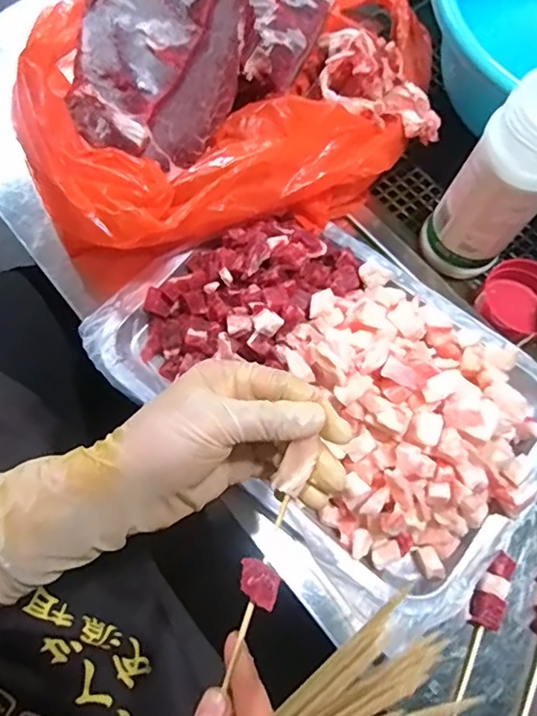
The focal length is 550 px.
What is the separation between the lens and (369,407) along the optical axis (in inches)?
13.80

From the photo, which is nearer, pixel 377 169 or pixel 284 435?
pixel 284 435

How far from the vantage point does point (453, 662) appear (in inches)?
14.11

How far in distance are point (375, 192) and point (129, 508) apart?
363 millimetres

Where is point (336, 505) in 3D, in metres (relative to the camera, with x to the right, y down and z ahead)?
(0.045, 0.101, 0.375)

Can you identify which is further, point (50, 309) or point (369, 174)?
point (50, 309)

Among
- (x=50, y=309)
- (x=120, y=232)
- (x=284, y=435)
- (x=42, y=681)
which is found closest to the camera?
(x=284, y=435)

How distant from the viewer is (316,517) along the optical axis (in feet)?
1.219

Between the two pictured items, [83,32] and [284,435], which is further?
[83,32]

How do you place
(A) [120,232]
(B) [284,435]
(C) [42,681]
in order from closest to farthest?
(B) [284,435] → (A) [120,232] → (C) [42,681]

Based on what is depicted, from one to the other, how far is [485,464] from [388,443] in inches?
2.43

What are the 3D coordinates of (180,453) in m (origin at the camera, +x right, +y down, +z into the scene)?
(-0.041, 0.044, 0.248)

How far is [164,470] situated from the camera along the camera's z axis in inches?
9.83

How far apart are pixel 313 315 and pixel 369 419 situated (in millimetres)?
79

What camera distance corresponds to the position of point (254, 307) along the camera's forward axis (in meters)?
0.382

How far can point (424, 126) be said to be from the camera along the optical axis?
451 mm

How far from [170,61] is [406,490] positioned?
1.078ft

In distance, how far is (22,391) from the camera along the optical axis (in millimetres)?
448

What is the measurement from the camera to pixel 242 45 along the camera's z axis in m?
0.405

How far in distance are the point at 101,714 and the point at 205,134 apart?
1.507 ft

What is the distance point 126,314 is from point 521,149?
287 millimetres

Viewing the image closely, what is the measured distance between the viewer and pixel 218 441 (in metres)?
0.252

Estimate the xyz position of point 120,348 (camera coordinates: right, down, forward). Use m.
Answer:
(-0.111, -0.007, 0.399)
